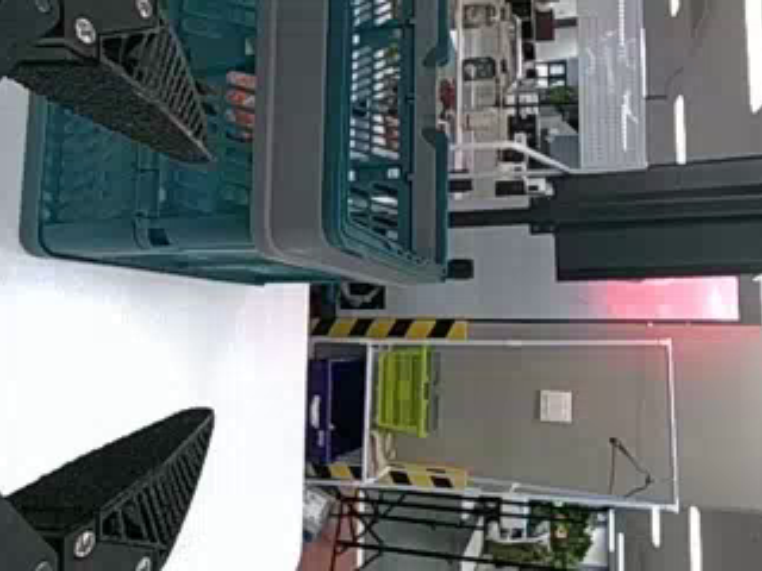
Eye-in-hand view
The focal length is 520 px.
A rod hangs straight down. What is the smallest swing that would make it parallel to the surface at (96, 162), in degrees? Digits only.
4

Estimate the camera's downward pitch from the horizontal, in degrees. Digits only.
20

